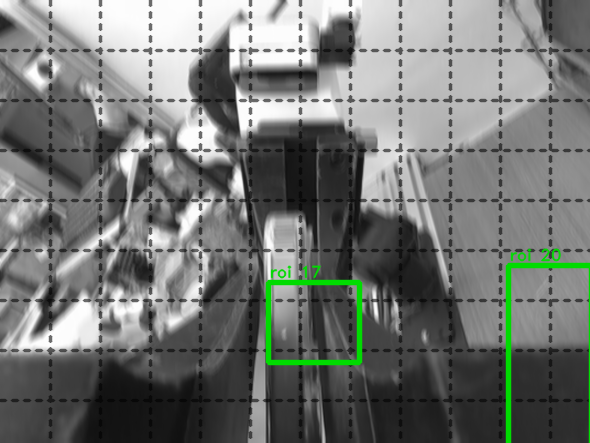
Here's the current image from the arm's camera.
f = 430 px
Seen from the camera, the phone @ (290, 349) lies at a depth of 106 millimeters.
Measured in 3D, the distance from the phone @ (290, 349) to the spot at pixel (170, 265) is 3096 millimeters.
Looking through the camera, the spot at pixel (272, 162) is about 229 millimeters away.
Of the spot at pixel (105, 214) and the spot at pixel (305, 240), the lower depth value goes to the spot at pixel (305, 240).
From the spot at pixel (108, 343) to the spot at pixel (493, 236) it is 2674 millimeters.
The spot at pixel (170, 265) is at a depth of 3059 millimeters.
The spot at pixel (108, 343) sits 2690 millimeters from the camera.
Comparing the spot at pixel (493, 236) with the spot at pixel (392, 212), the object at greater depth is the spot at pixel (392, 212).
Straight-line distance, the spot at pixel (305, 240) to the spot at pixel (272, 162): 117 millimeters.
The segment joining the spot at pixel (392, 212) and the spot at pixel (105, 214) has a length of 490 millimeters.
